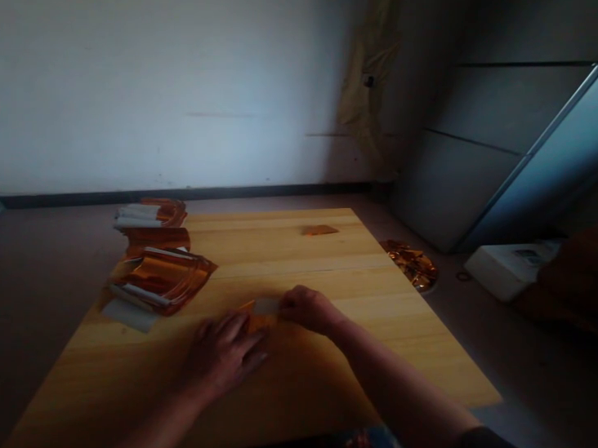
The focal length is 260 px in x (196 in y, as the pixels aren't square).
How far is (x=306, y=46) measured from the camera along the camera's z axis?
1.211 metres

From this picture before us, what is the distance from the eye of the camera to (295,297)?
441mm

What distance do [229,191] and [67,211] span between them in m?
1.017

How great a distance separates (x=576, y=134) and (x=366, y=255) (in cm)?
101.4

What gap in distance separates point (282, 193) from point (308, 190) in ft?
0.646

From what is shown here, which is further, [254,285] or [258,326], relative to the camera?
[254,285]

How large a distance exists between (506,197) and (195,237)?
127.2 cm

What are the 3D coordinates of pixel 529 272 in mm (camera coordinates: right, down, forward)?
(914, 255, 1071)

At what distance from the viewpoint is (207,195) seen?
5.894 ft

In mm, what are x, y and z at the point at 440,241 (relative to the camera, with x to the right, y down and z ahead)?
(780, 122, 1459)

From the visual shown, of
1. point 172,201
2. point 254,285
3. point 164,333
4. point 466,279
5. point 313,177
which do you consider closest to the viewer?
point 164,333

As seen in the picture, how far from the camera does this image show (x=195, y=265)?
1.722 feet

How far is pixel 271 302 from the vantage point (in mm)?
490

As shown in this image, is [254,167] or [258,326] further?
[254,167]

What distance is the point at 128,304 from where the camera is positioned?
45.5 centimetres

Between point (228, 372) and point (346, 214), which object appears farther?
point (346, 214)

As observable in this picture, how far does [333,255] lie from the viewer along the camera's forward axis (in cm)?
61.1

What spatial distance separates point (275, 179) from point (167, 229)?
1261 millimetres

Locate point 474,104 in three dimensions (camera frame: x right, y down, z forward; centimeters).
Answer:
(82.4, -74.4, 116.9)

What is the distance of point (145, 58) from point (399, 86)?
4.520ft

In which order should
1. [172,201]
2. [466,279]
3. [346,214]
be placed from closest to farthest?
1. [172,201]
2. [346,214]
3. [466,279]

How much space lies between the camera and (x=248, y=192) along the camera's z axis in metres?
1.861

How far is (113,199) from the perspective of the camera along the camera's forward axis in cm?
167.5
